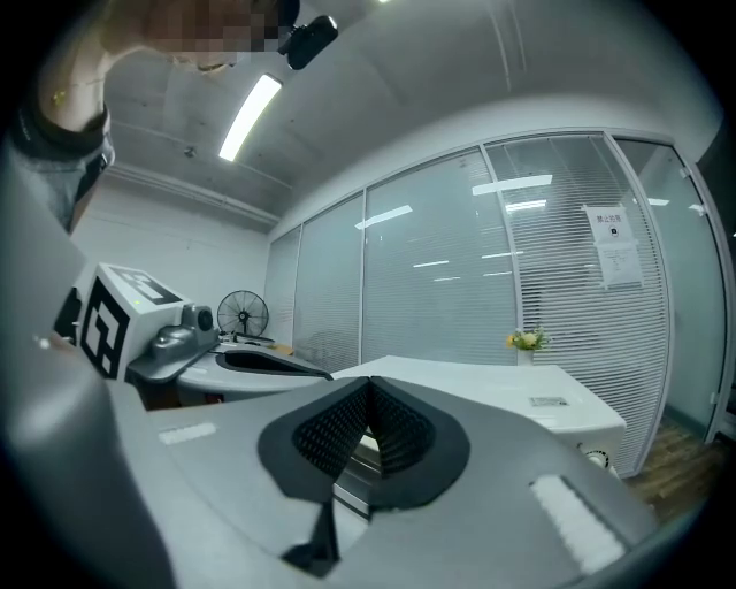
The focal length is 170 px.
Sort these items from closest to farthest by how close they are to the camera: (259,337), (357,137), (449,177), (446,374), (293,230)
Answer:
1. (446,374)
2. (449,177)
3. (259,337)
4. (357,137)
5. (293,230)

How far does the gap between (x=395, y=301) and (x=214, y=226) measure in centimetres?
318.8

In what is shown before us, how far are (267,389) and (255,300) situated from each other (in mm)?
3151

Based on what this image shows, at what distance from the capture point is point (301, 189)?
2438 millimetres

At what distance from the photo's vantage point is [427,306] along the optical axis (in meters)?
1.109

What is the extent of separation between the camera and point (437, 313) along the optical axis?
106.1 cm

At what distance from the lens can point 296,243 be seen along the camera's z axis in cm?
227.2

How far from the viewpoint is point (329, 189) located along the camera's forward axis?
1.977 metres

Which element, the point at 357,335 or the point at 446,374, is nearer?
the point at 446,374

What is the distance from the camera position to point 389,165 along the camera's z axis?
1.452 metres

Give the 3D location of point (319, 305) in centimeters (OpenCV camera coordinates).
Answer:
(-52.9, 12.9, 176.5)

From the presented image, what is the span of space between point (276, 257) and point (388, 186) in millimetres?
2125

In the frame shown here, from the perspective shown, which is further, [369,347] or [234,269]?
[234,269]

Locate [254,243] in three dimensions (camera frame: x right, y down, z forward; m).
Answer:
(-2.109, -0.913, 2.782)

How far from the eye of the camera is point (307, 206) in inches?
88.27

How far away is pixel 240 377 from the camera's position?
87mm

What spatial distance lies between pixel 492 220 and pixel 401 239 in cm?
64.5

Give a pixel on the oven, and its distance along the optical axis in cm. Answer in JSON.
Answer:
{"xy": [518, 397], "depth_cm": 16.5}
